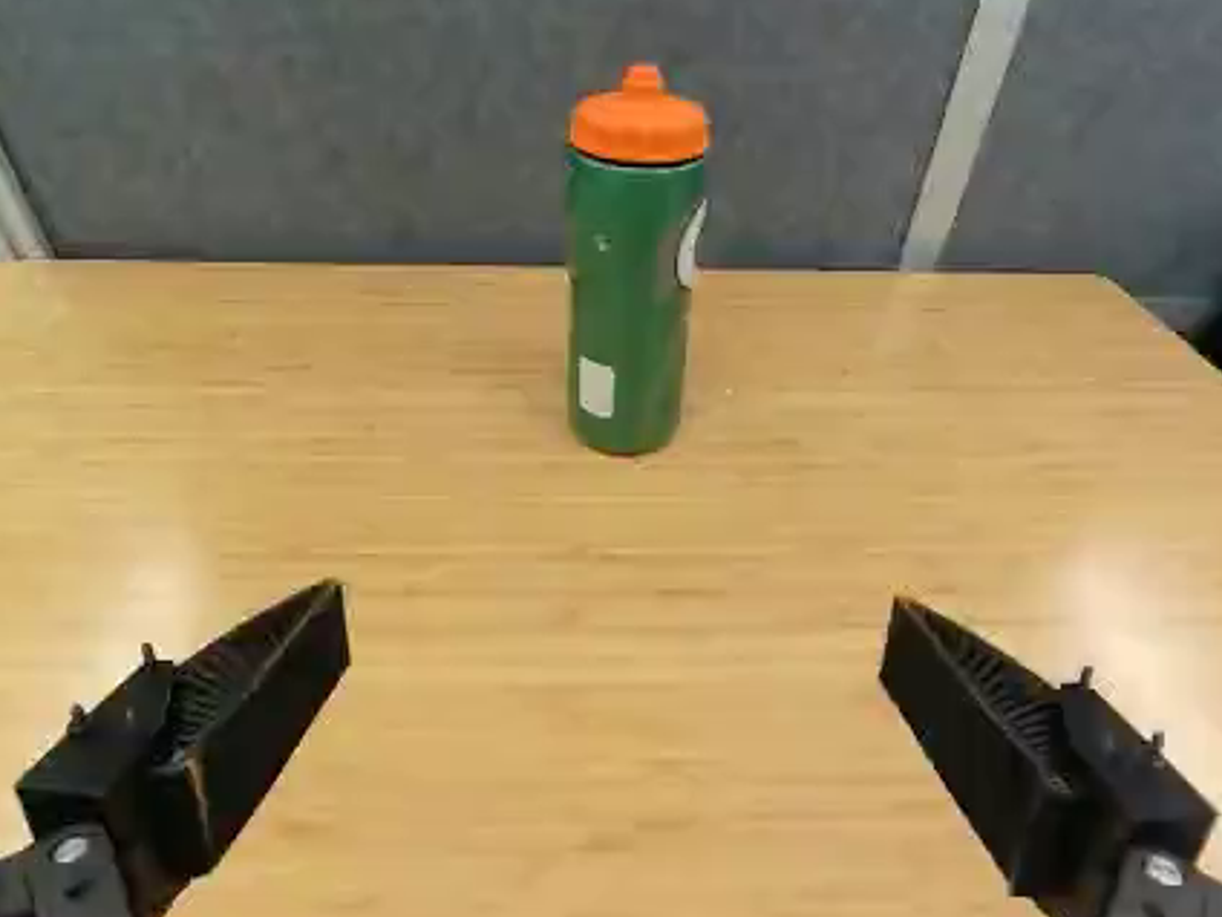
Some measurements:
### What is the length of the green bottle at its widest or tallest, whichever is longer? Report lengths in cm. Tell me briefly.
Probably 21.3 centimetres.

### i wonder if the green bottle is wider than 3 centimetres
Return a boolean.
true

